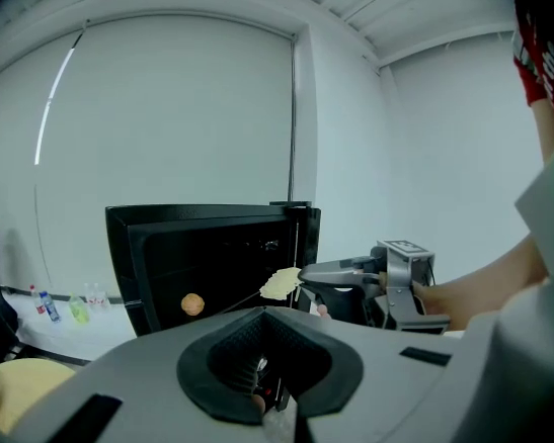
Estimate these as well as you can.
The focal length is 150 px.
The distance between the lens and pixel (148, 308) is 130 mm.
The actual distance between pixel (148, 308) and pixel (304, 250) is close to 336 mm.
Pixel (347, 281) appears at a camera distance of 179 mm.
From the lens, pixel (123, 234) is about 113 mm away.
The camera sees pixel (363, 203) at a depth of 1134 mm.
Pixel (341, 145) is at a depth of 976 mm.
